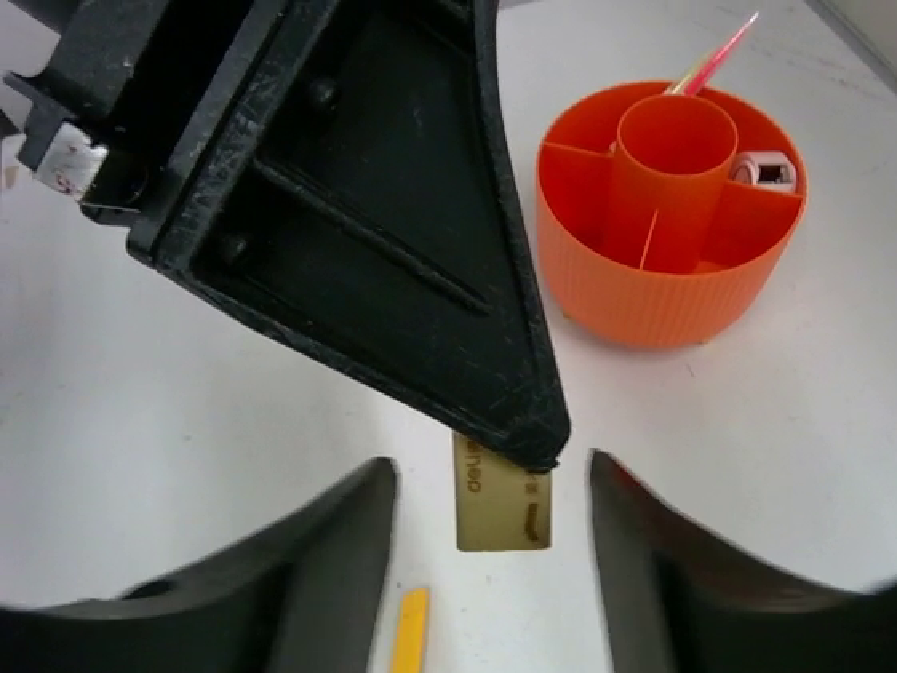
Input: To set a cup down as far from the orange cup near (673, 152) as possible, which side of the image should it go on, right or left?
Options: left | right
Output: left
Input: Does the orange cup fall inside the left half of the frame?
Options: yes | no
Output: no
